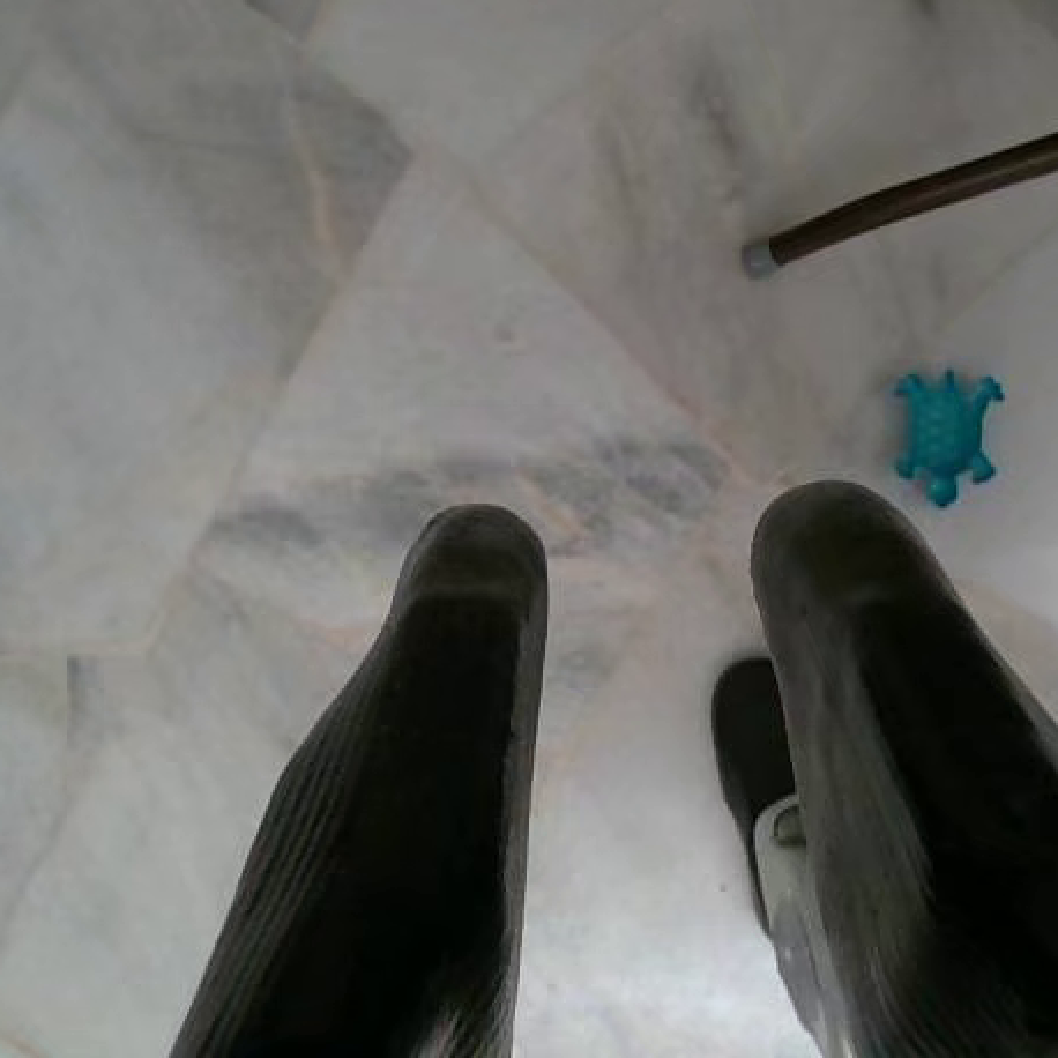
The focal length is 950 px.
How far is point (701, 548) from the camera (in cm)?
63.5
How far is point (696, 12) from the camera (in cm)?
65.9
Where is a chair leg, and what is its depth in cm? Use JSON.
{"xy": [999, 169], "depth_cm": 49.4}
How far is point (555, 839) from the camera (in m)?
0.633
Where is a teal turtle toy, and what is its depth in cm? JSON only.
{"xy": [945, 430], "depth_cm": 61.6}
